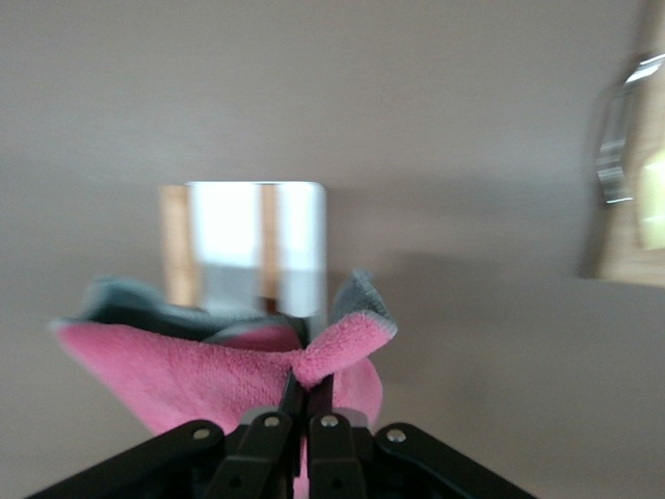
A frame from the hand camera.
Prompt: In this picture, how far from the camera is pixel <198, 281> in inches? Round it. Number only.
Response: 9

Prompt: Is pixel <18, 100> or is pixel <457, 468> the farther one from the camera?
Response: pixel <18, 100>

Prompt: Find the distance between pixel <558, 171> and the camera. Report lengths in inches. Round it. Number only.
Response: 13

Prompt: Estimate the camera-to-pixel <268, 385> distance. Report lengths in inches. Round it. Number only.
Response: 6

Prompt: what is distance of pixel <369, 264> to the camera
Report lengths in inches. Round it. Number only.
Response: 13

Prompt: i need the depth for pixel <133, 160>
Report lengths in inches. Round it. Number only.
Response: 12

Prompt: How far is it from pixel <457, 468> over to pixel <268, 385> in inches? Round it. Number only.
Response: 3

